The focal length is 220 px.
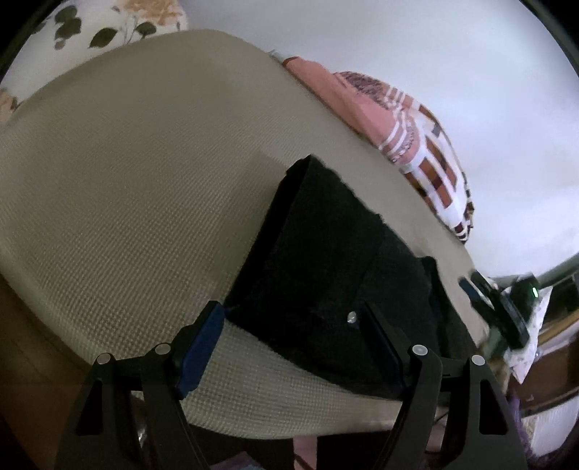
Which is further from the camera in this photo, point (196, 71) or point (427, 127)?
point (427, 127)

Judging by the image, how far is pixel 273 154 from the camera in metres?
0.248

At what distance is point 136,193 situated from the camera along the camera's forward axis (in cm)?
14.2

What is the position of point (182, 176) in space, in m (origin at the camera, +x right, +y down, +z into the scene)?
(-0.093, -0.060, 0.172)

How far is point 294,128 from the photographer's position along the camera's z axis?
0.300 m

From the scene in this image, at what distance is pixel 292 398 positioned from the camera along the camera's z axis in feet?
0.489

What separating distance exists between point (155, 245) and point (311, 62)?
1.695 feet

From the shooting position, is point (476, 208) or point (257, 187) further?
point (476, 208)

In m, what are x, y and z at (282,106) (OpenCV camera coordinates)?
(-0.011, -0.226, 0.312)

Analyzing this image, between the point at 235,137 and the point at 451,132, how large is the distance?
666 millimetres

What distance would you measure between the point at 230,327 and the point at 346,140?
382mm

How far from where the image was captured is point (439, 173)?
43.5 cm

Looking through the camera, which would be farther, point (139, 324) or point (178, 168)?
point (178, 168)

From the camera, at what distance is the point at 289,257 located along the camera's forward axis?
146 mm

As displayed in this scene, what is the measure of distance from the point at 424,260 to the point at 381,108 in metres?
0.327

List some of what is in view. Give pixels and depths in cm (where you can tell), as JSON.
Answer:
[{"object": "beige textured bed cover", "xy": [126, 180], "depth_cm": 13.9}, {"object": "floral pillow", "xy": [108, 25]}]

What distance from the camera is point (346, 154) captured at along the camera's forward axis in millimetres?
357

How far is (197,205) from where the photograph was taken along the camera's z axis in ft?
0.560
